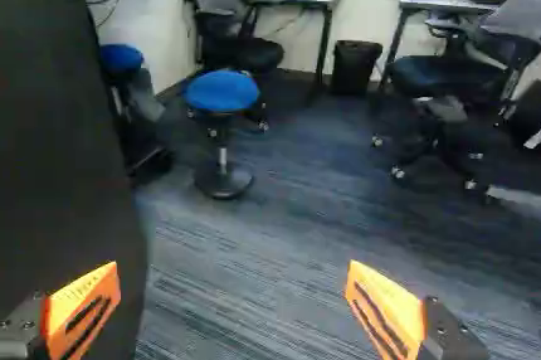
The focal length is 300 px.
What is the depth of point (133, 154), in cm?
164.5
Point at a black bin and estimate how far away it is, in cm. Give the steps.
Pixel: (355, 57)
Opposite edges: (334, 66), (371, 69)
Size in the image = √((371 - 334)² + (69 - 66)²) = 37 px
Real size ≈ 30.8 cm
Distance = focal length × real size / size in the image = 300 × 30.8 / 37 = 249.7 cm
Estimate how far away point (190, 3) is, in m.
2.620
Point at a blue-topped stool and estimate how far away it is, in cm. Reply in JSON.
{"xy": [218, 95], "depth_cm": 130.5}
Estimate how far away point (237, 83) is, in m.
1.353
